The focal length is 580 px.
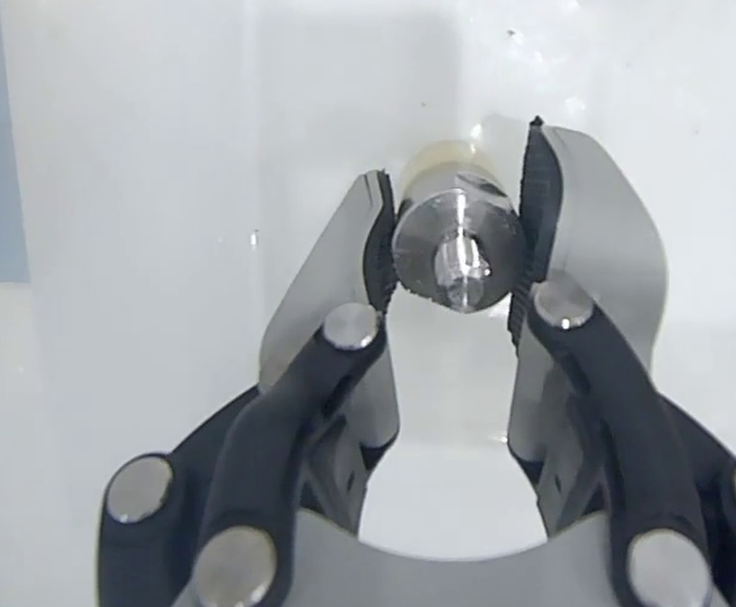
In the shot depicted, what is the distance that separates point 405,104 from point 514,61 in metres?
0.03

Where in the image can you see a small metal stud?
(445, 258)

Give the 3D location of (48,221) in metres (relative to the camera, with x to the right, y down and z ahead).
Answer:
(-0.088, -0.023, 0.175)

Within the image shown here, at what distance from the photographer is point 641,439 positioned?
0.07 m

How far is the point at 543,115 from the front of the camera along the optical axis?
13.9 centimetres

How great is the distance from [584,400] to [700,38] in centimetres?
10.4

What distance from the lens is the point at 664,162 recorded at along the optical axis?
13.9cm

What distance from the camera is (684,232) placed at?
0.478 ft

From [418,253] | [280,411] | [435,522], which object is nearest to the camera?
[280,411]

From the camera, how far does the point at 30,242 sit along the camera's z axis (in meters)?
0.18

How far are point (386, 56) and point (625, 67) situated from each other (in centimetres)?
6.2

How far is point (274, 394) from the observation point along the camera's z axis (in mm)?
85

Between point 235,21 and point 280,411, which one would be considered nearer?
point 280,411

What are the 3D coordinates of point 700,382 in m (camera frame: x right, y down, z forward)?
(0.097, 0.025, 0.165)

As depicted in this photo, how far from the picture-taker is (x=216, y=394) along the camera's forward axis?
19.1cm

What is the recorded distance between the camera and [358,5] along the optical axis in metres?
0.14

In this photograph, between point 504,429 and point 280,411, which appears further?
point 504,429

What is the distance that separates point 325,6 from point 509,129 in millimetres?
56
